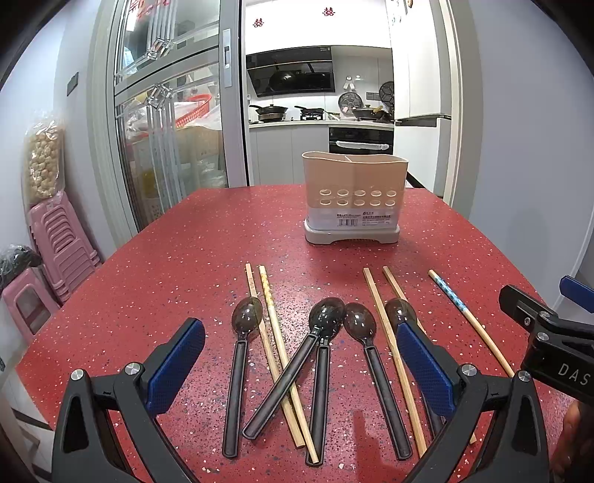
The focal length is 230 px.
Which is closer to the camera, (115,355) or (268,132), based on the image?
(115,355)

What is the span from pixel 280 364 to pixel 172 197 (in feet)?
2.806

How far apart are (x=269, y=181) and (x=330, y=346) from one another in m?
2.147

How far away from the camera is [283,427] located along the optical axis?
0.128 metres

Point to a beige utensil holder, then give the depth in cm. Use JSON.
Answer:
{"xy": [353, 197], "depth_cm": 30.8}

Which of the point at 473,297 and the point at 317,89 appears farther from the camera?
the point at 317,89

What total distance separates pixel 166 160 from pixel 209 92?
1.002ft

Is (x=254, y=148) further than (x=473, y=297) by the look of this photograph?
Yes

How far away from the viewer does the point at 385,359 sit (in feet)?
0.572

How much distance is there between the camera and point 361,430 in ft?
0.400

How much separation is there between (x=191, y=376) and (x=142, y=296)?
155mm

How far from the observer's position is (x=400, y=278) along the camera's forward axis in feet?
0.884

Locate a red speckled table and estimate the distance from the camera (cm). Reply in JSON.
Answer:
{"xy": [156, 268], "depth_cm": 30.8}

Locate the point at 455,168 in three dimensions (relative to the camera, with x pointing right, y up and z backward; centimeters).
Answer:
(41.6, 22.9, -47.7)

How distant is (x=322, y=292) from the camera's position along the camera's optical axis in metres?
0.256

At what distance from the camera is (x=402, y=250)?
0.327m

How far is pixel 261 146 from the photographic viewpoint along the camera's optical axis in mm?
1988

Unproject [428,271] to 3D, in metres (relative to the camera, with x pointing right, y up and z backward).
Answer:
(0.172, -0.023, -0.270)

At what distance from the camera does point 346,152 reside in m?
1.854
